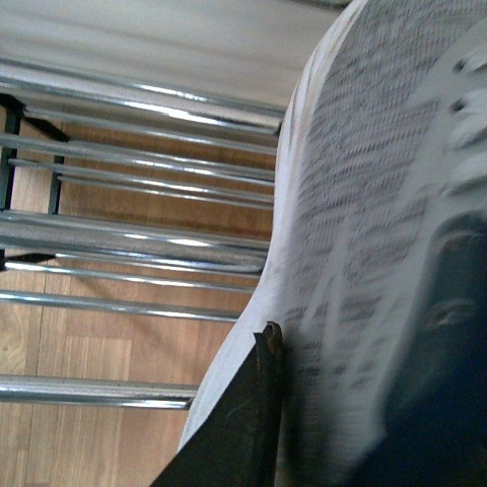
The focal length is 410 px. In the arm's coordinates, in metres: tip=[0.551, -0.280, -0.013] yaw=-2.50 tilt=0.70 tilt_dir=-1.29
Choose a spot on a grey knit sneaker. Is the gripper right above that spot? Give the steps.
Grey knit sneaker: pixel (378, 203)
Going straight down, the gripper lands at: (312, 333)
Error right in the image ≈ 0.007 m
Error up in the image ≈ 0.029 m
Image right, in the arm's axes = (cos(yaw), sin(yaw)) = (cos(-2.50), sin(-2.50)) = (-0.801, -0.598)
Image up, in the arm's axes = (-sin(yaw), cos(yaw)) = (0.598, -0.801)
Move = error right × image right + error up × image up = 0.007 × (-0.801, -0.598) + 0.029 × (0.598, -0.801) = (0.012, -0.027) m
Target = tip + move = (0.551, -0.280) + (0.012, -0.027) = (0.563, -0.307) m
Distance to move = √(0.012² + (-0.027)²) = 0.030 m
Lined up (within 0.02 m)? 0.030 ≥ 0.02, so no
